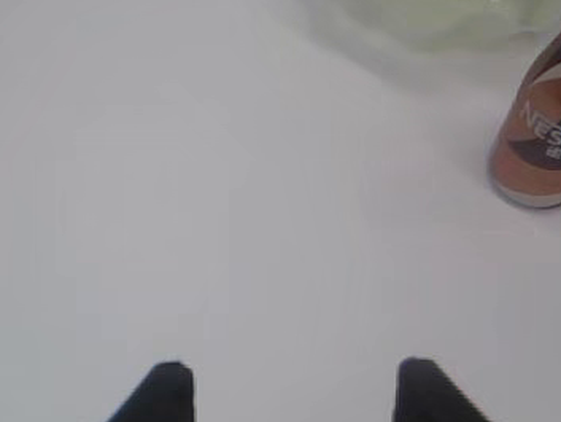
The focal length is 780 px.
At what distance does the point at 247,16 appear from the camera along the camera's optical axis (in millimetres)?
549

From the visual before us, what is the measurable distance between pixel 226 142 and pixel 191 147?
0.022 m

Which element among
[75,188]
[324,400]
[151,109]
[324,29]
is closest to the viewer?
[324,400]

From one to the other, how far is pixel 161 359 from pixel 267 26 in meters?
0.264

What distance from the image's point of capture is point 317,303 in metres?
0.410

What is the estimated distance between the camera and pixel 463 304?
0.419 m

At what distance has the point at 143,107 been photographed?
485 millimetres

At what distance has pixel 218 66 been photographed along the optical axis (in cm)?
51.5

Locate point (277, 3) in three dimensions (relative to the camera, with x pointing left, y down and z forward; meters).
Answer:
(0.002, -0.148, 0.561)

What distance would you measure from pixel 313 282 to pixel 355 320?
3.1 centimetres

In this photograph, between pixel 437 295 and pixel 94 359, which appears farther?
pixel 437 295

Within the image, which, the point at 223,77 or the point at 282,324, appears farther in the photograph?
the point at 223,77

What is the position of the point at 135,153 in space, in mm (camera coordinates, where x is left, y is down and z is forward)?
(85, -34, 461)

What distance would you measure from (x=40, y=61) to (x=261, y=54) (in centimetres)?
14.3

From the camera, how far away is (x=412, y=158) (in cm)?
48.2

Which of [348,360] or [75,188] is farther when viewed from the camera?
[75,188]

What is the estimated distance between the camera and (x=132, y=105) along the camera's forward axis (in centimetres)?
48.5

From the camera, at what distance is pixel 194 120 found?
0.483 metres

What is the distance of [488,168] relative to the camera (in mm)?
483

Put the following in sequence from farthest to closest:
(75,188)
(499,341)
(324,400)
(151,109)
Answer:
1. (151,109)
2. (75,188)
3. (499,341)
4. (324,400)

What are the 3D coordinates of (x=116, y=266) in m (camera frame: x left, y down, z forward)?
(0.086, 0.029, 0.412)

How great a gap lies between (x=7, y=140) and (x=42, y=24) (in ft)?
0.347

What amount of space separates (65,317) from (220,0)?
10.63 inches
